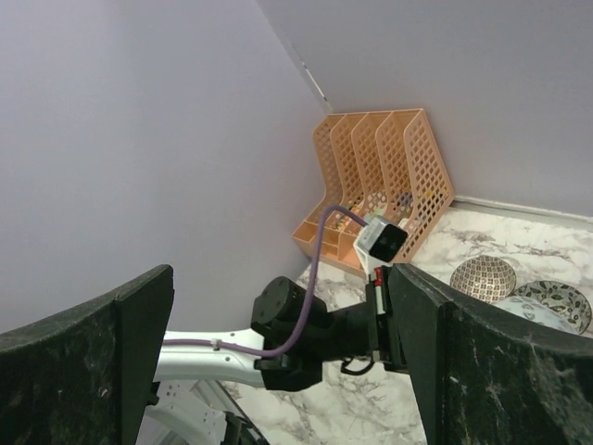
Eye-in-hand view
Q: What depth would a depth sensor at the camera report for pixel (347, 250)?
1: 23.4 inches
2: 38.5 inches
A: 2: 38.5 inches
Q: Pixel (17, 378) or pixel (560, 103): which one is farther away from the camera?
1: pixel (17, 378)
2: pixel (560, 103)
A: 2: pixel (560, 103)
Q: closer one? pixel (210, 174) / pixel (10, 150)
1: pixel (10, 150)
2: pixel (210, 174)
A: 1: pixel (10, 150)
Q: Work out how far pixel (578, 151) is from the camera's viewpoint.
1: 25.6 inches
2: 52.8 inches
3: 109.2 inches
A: 1: 25.6 inches
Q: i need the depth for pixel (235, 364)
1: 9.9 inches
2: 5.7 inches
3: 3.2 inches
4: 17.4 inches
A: 4: 17.4 inches
